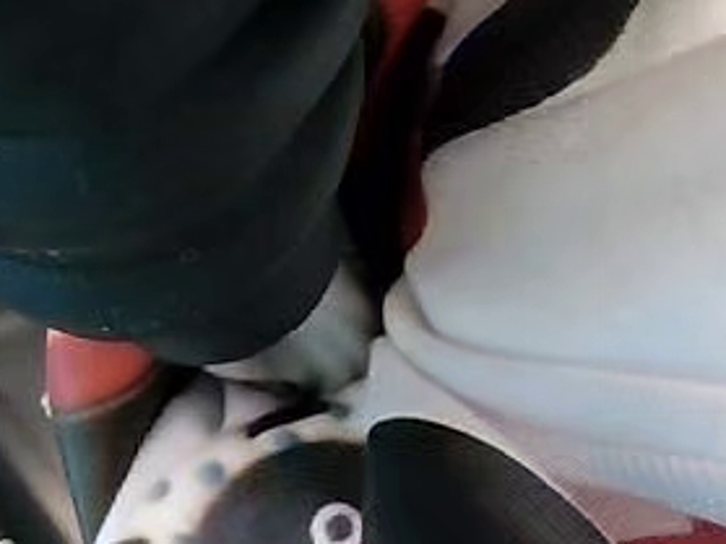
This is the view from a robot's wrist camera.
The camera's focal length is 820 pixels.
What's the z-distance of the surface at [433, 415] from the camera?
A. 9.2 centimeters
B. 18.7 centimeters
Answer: A
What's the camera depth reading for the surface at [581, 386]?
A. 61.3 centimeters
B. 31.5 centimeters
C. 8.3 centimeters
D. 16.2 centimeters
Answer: C
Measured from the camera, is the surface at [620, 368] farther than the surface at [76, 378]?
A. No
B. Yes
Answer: A
